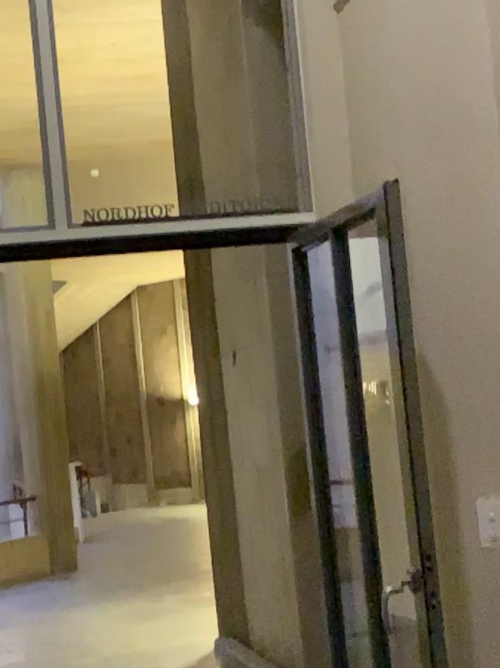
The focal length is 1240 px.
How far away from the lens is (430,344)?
3.87 m

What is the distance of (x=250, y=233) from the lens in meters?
4.00

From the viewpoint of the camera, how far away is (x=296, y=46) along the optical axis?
4712mm

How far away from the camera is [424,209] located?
12.7 ft

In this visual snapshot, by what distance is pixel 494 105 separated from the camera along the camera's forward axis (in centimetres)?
382

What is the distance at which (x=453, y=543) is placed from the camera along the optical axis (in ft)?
11.9

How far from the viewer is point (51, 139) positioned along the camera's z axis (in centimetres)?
406
